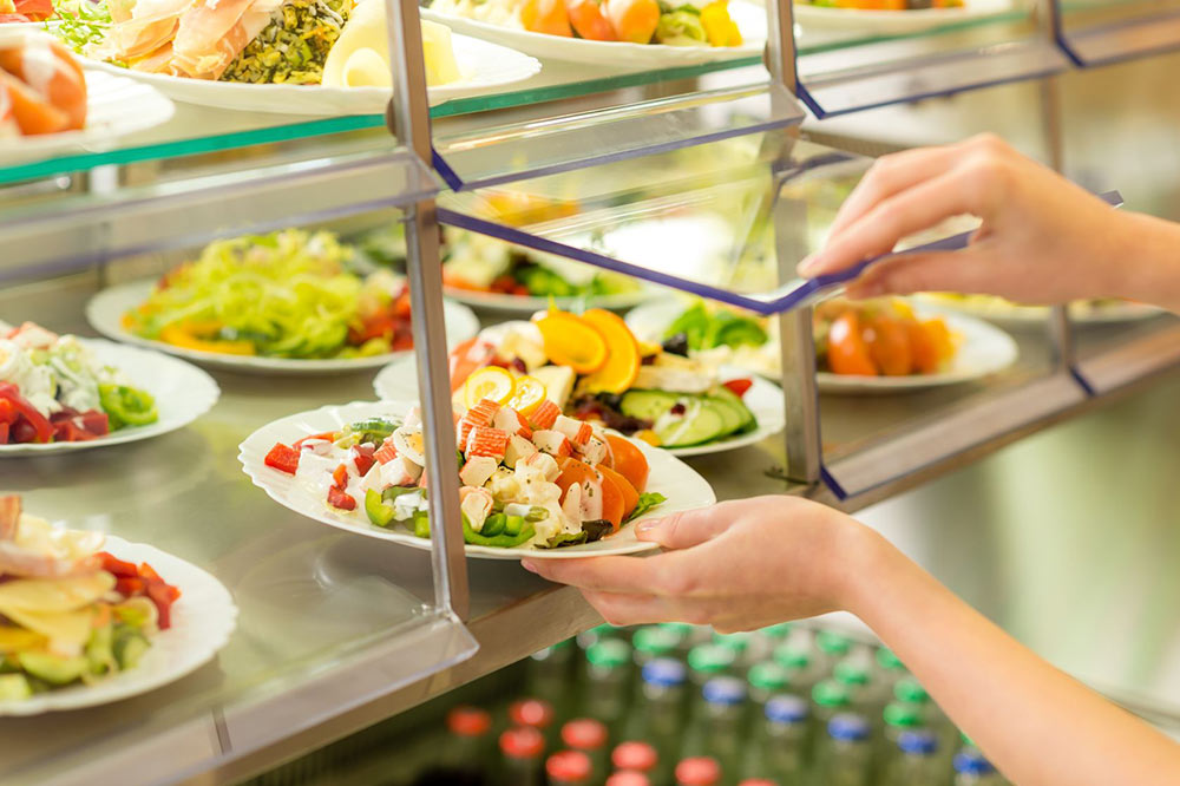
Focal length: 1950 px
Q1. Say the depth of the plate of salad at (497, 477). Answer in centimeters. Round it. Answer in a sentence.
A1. Measured from the camera, the plate of salad at (497, 477) is 92 cm away.

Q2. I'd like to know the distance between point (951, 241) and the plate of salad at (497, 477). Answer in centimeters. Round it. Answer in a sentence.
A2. The straight-line distance between point (951, 241) and the plate of salad at (497, 477) is 24 cm.

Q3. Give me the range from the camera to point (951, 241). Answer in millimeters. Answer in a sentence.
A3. Relative to the camera, point (951, 241) sits at a depth of 869 mm.

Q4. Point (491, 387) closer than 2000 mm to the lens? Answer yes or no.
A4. yes

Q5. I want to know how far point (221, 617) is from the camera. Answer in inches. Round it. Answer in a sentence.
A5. Point (221, 617) sits 33 in from the camera.

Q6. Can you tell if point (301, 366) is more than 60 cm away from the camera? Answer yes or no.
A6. yes

